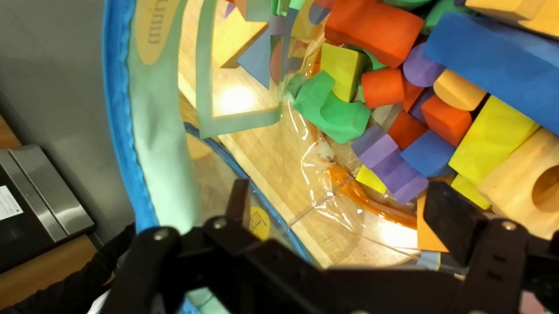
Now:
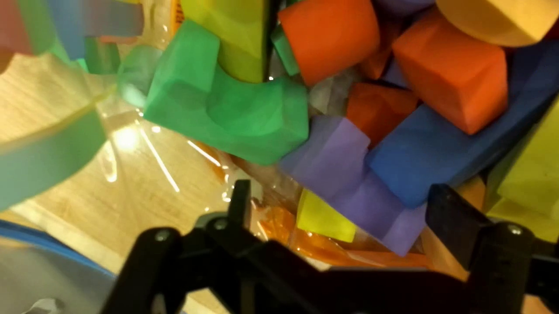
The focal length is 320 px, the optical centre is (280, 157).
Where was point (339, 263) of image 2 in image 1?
[365, 206]
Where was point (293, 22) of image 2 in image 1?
[365, 80]
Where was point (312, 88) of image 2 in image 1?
[376, 110]
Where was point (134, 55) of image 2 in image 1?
[295, 78]
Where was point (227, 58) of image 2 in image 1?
[336, 88]
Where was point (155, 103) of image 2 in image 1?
[299, 102]
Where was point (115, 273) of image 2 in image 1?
[252, 180]
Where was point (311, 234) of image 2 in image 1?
[357, 187]
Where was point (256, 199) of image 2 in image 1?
[332, 160]
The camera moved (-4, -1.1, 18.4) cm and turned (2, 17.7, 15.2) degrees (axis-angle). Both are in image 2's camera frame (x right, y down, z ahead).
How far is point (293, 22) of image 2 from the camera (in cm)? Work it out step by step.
In image 1: (365, 80)
Lens distortion: small
With the camera's turn undone = (365, 80) rotated by (-2, -17.7, -15.2) degrees = (244, 87)
Parallax in y = 87 - 22 = 65 px
Pixels from centre = 87 - 157 = -70 px
Depth = (focal length × move down - pixels from centre × move ahead) / parallax = (320 × (-1.1) - (-70) × 18.4) / 65 = (-352 - (-1288)) / 65 = 936 / 65 = 14.4 cm
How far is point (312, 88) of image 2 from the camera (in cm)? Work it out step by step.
In image 1: (376, 110)
Lens distortion: small
With the camera's turn undone = (376, 110) rotated by (-2, -17.7, -15.2) degrees = (262, 113)
Parallax in x = 262 - 312 = -50 px
Pixels from centre = 262 - 280 = -18 px
Depth = (focal length × move right - pixels from centre × move ahead) / parallax = (320 × (-4) - (-18) × 18.4) / (-50) = (-1280 - (-331.2)) / (-50) = -948.8 / (-50) = 19.0 cm
